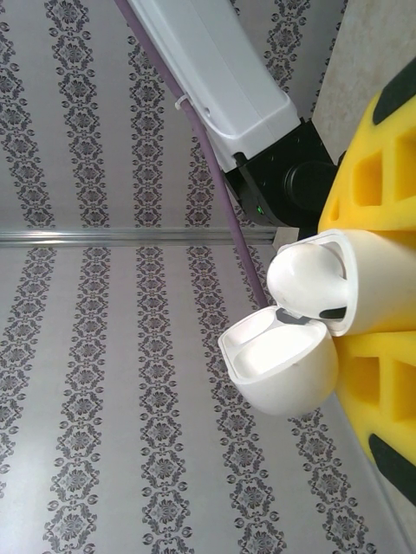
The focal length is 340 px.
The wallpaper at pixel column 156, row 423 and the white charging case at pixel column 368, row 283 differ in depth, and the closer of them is the white charging case.
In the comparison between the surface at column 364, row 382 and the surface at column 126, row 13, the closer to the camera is the surface at column 364, row 382.
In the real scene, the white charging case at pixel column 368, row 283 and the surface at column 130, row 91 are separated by 75.3 cm, point to point.
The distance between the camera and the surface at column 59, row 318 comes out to 73.1 cm.
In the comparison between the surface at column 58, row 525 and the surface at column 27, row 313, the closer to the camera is the surface at column 58, row 525.
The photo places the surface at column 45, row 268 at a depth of 82.5 cm.
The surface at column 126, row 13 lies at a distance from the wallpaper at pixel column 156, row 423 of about 56.7 cm.
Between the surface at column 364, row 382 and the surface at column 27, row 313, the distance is 78.5 cm.
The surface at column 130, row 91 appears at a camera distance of 67.9 cm.
